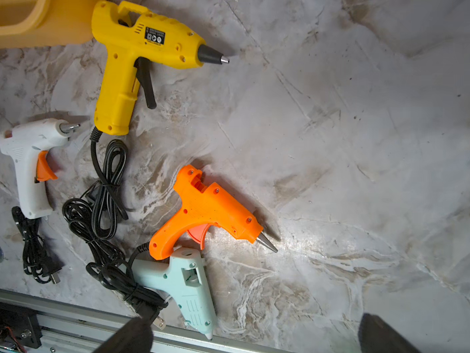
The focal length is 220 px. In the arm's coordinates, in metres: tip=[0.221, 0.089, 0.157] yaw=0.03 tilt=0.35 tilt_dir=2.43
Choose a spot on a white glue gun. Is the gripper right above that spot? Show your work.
White glue gun: at (26, 142)
Where the gripper would land: (294, 218)
Error right in the picture ~ -0.317 m
Error up in the picture ~ 0.071 m
Picture right, in the arm's axes = (cos(yaw), sin(yaw)) = (cos(0.03), sin(0.03)) = (1.000, 0.030)
Picture up, in the arm's axes = (-sin(yaw), cos(yaw)) = (-0.030, 1.000)
Move = error right * picture right + error up * picture up = -0.317 * (1.000, 0.030) + 0.071 * (-0.030, 1.000) = (-0.319, 0.061) m
Target = tip + move = (0.221, 0.089) + (-0.319, 0.061) = (-0.098, 0.150) m
Length of the move = sqrt((-0.319)**2 + 0.061**2) = 0.325 m
Lined up (within 0.02 m)? 0.325 >= 0.02, so no
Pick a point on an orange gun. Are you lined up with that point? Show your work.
Orange gun: at (208, 208)
Where the gripper would land: (294, 218)
Error right in the picture ~ -0.085 m
Error up in the picture ~ 0.011 m
Picture right, in the arm's axes = (cos(yaw), sin(yaw)) = (cos(0.03), sin(0.03)) = (1.000, 0.030)
Picture up, in the arm's axes = (-sin(yaw), cos(yaw)) = (-0.030, 1.000)
Move = error right * picture right + error up * picture up = -0.085 * (1.000, 0.030) + 0.011 * (-0.030, 1.000) = (-0.085, 0.008) m
Target = tip + move = (0.221, 0.089) + (-0.085, 0.008) = (0.136, 0.097) m
Length of the move = sqrt((-0.085)**2 + 0.008**2) = 0.085 m
Lined up (within 0.02 m)? 0.085 >= 0.02, so no
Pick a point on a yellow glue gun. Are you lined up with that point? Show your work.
Yellow glue gun: at (157, 39)
Where the gripper would land: (294, 218)
Error right in the picture ~ -0.120 m
Error up in the picture ~ 0.153 m
Picture right, in the arm's axes = (cos(yaw), sin(yaw)) = (cos(0.03), sin(0.03)) = (1.000, 0.030)
Picture up, in the arm's axes = (-sin(yaw), cos(yaw)) = (-0.030, 1.000)
Move = error right * picture right + error up * picture up = -0.120 * (1.000, 0.030) + 0.153 * (-0.030, 1.000) = (-0.125, 0.149) m
Target = tip + move = (0.221, 0.089) + (-0.125, 0.149) = (0.096, 0.238) m
Length of the move = sqrt((-0.125)**2 + 0.149**2) = 0.194 m
Lined up (within 0.02 m)? 0.194 >= 0.02, so no
